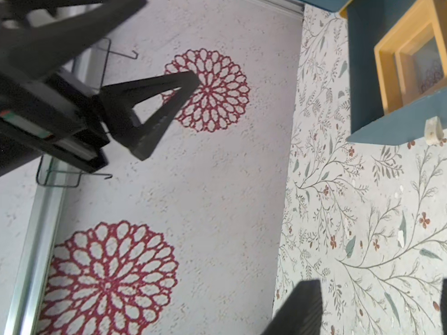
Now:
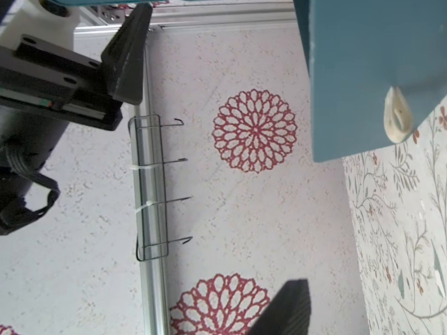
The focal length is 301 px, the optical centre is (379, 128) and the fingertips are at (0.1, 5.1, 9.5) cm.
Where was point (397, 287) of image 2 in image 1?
[343, 250]
